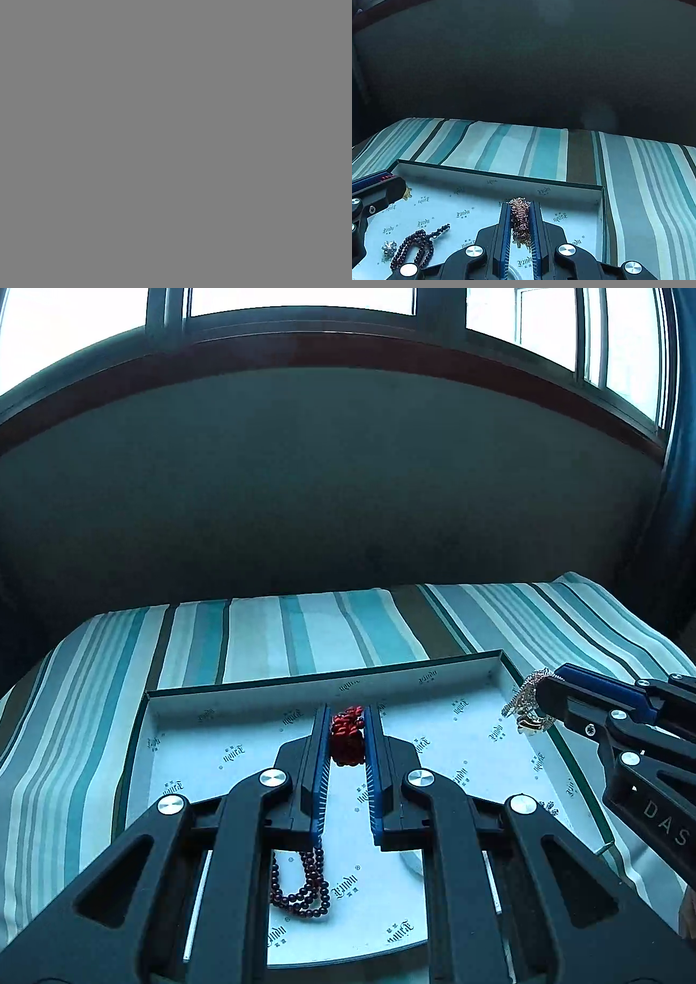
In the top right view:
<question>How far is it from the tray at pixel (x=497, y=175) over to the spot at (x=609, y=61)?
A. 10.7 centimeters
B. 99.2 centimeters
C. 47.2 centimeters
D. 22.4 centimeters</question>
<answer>C. 47.2 centimeters</answer>
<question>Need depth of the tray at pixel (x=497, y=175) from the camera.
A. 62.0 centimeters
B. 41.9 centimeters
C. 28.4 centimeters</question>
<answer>C. 28.4 centimeters</answer>
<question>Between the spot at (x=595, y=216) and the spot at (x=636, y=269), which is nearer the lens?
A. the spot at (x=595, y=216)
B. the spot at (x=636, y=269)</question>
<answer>B. the spot at (x=636, y=269)</answer>
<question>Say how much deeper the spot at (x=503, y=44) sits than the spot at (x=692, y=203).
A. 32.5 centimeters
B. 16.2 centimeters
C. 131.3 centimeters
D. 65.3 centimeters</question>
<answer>A. 32.5 centimeters</answer>
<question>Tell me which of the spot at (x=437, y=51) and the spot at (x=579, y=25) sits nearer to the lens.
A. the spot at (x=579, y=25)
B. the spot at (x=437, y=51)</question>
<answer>A. the spot at (x=579, y=25)</answer>
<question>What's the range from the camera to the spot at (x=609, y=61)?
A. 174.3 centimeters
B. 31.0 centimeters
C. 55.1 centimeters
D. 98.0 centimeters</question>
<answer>C. 55.1 centimeters</answer>
